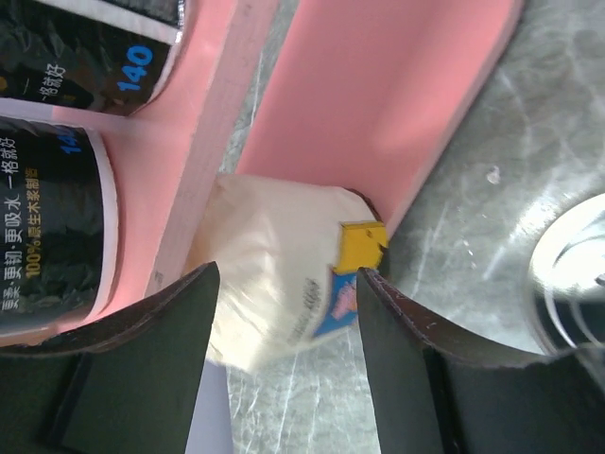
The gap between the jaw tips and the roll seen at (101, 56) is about 100 millimetres.
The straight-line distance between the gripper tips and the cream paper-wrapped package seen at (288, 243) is 45 millimetres.
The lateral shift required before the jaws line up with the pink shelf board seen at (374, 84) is 58 millimetres right.
